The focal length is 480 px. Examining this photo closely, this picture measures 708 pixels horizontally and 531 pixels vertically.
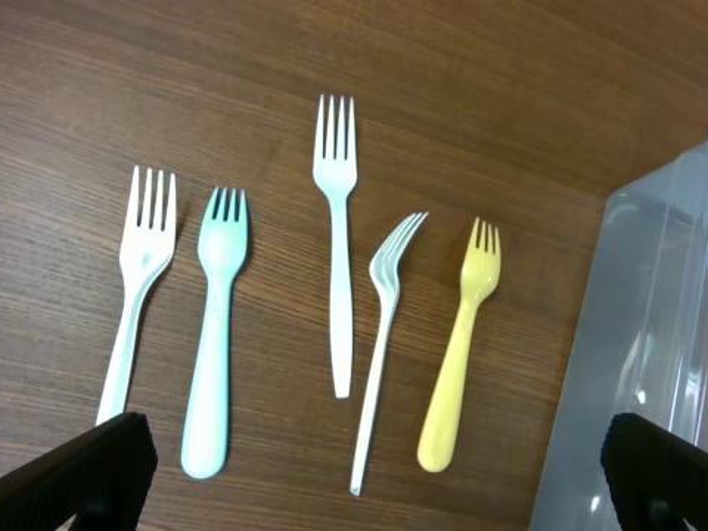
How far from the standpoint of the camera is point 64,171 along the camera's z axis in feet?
0.88

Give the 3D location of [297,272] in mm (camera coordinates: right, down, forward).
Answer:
(-33, 4, 285)

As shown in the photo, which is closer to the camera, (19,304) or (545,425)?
(19,304)

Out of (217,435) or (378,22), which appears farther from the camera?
(378,22)

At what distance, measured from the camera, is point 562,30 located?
0.36 metres

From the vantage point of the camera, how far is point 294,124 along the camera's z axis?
0.30 meters

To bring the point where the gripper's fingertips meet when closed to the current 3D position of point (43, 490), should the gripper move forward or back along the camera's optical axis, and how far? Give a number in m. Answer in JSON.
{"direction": "back", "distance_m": 0.026}

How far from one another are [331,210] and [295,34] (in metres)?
0.12

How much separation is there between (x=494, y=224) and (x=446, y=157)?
57 mm

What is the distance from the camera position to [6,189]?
10.27 inches

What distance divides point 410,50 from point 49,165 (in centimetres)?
23.4

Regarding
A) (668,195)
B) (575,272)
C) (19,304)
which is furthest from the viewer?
(575,272)

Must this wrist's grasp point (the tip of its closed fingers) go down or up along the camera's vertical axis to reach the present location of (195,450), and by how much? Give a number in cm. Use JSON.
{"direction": "down", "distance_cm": 6.2}

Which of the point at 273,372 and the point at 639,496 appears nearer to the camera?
the point at 639,496

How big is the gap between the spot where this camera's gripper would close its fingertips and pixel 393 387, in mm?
194

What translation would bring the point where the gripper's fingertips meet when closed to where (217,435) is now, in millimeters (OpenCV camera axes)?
(-76, 55, 160)

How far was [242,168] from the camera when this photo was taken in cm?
29.0

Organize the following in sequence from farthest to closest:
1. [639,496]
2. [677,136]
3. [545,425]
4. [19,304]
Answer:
[677,136]
[545,425]
[19,304]
[639,496]

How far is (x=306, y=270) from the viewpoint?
11.28 inches

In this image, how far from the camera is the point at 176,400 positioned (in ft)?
0.85

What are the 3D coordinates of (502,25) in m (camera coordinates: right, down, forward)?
(0.112, -0.180, 0.352)

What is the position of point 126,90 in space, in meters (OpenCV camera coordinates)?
(-0.131, -0.101, 0.284)

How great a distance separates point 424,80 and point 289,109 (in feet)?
0.32

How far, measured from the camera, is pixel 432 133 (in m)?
0.32

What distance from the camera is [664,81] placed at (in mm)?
379

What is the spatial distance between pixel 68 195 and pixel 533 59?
0.32m

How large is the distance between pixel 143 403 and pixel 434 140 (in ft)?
0.77
